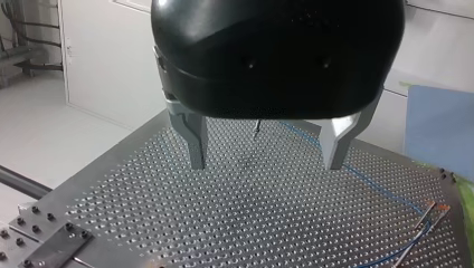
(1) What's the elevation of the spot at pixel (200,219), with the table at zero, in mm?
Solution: 0 mm
